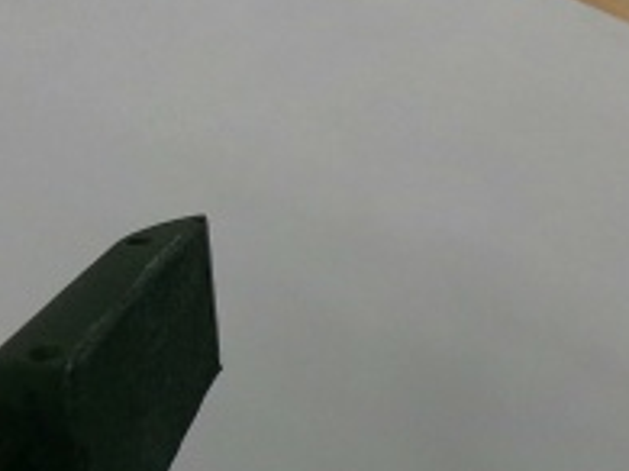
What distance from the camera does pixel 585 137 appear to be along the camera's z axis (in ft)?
0.865

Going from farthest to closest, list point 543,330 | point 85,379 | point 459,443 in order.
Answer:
point 543,330
point 459,443
point 85,379

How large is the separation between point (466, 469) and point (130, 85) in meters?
0.156

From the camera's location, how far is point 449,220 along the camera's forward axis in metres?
0.222

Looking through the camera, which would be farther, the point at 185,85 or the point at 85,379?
the point at 185,85

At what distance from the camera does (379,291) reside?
200 millimetres

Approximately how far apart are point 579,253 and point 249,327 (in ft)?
0.365

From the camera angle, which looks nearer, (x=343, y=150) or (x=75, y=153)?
(x=75, y=153)

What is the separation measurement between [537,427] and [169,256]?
129 millimetres

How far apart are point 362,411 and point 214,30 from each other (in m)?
0.153

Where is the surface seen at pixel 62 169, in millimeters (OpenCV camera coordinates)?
(-69, -19, 208)

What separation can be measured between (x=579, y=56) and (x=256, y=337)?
0.669ft

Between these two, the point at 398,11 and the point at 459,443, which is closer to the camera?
the point at 459,443

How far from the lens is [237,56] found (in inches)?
9.96

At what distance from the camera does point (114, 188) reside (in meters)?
0.207

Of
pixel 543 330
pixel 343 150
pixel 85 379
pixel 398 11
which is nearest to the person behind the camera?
pixel 85 379

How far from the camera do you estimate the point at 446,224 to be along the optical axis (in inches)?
8.68

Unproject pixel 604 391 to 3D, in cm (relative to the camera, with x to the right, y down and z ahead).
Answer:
(8.3, 4.5, 19.1)

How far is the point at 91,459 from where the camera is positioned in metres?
0.071

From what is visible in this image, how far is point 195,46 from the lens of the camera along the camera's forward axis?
0.252 m

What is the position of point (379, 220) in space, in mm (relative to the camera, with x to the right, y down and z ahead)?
(21, -5, 217)

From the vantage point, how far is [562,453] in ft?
0.581

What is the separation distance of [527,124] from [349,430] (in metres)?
0.146
